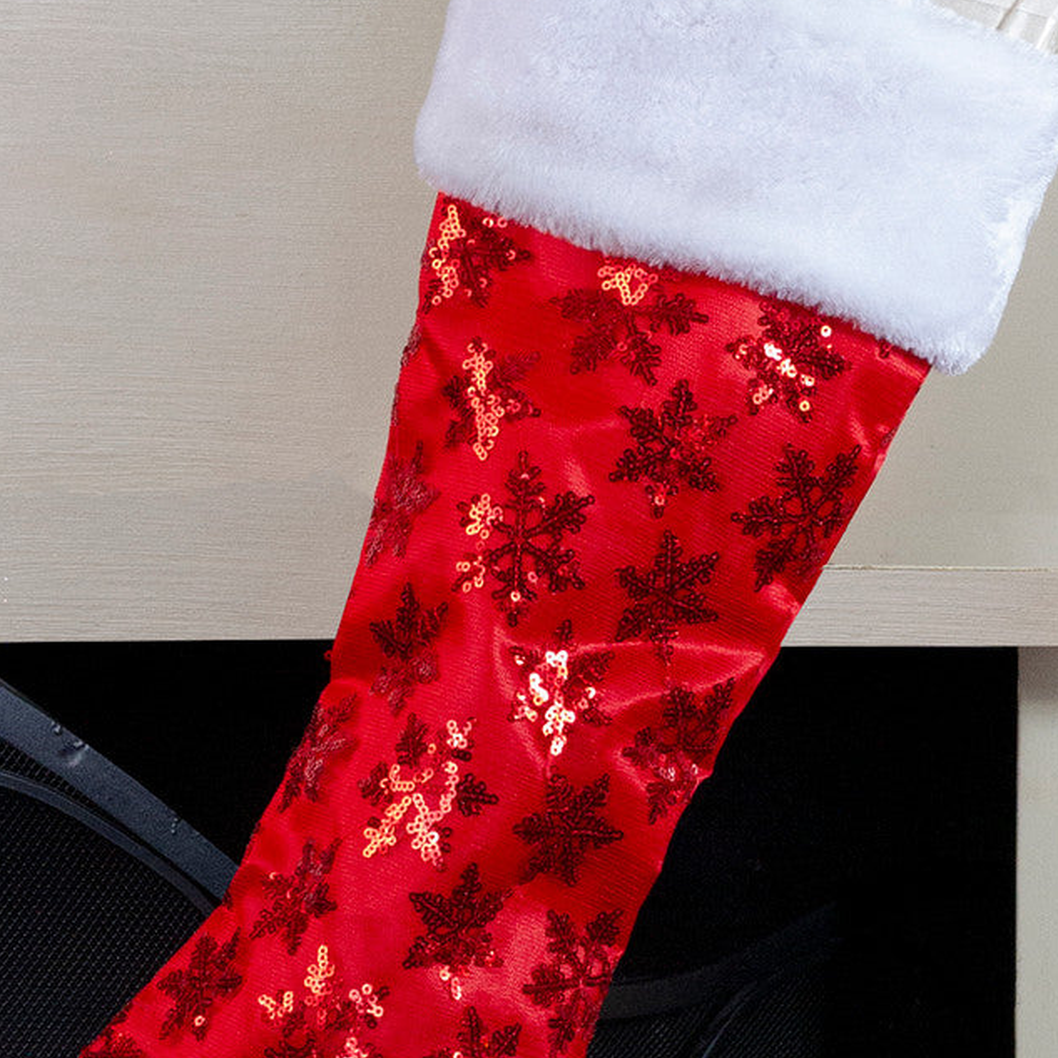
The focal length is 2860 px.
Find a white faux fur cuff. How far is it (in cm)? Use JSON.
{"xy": [737, 111], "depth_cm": 82.8}
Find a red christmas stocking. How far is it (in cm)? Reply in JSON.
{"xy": [549, 691], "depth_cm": 83.0}
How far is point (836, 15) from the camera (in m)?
0.824
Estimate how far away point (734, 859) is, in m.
1.086
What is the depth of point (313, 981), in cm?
82.3
